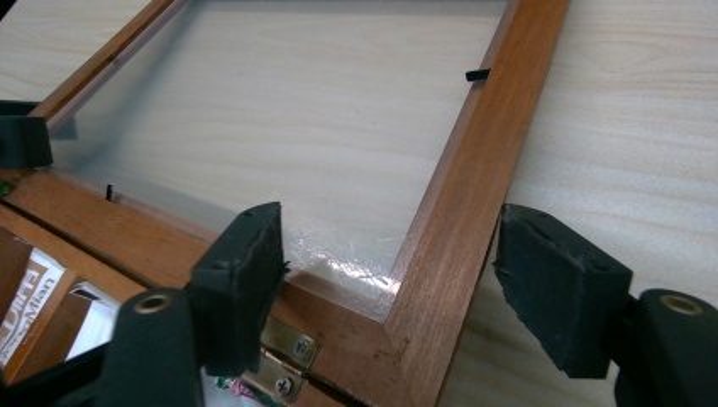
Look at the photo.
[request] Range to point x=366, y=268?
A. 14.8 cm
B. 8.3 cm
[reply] A. 14.8 cm
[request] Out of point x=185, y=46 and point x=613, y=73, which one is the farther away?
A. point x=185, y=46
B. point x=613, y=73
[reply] A. point x=185, y=46
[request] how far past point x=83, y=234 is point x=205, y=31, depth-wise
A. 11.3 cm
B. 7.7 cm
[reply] A. 11.3 cm
